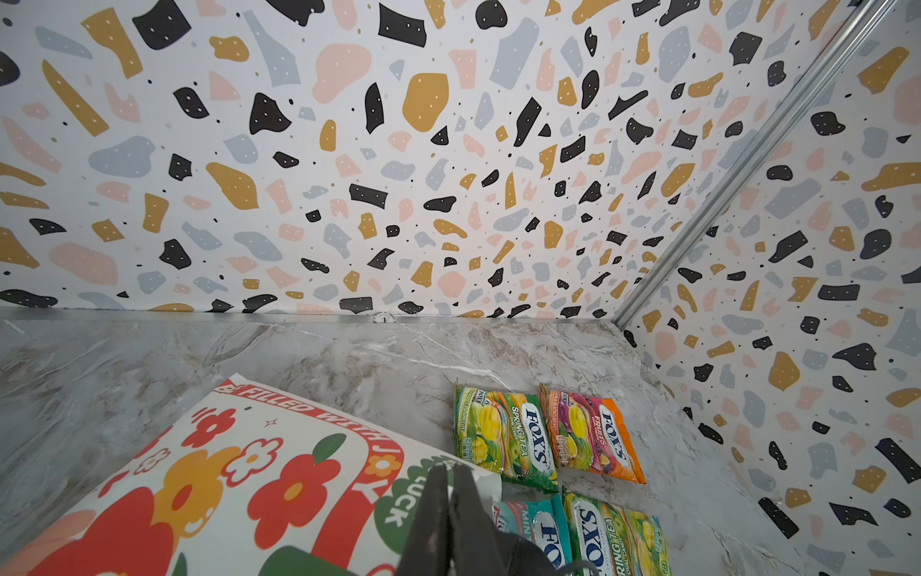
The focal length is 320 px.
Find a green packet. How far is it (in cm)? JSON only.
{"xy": [500, 430], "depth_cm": 44.9}
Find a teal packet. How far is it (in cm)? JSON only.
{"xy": [535, 521], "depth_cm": 38.5}
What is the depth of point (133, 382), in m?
0.374
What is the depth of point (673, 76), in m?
0.472
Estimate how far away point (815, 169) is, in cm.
54.3
